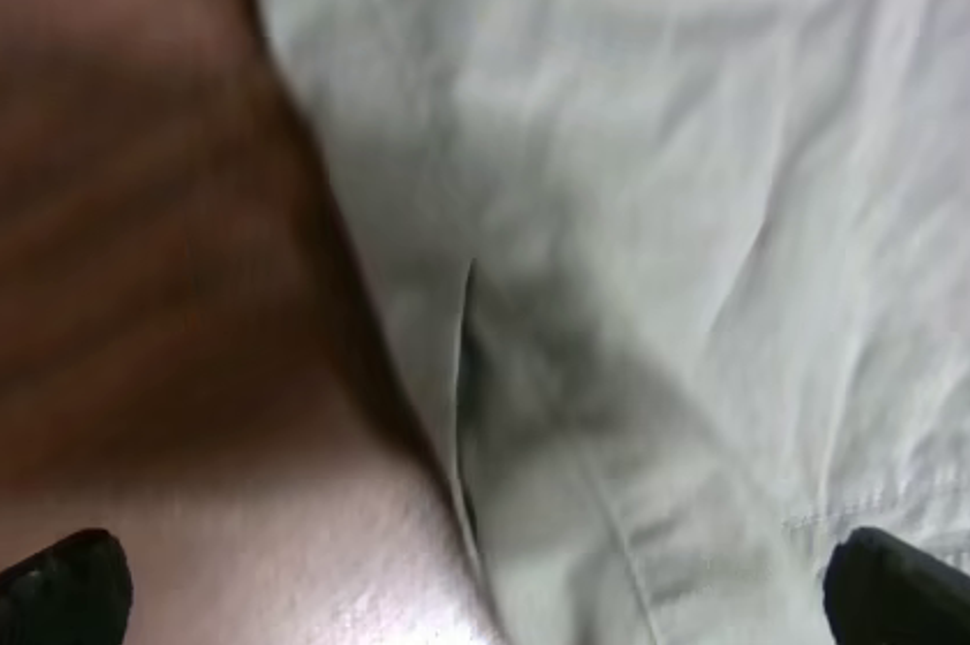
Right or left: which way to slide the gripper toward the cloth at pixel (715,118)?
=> right
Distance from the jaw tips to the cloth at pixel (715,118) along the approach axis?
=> 12.6 centimeters
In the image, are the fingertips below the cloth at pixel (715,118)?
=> yes
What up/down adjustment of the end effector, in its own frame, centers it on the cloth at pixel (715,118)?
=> 3.0 centimeters up
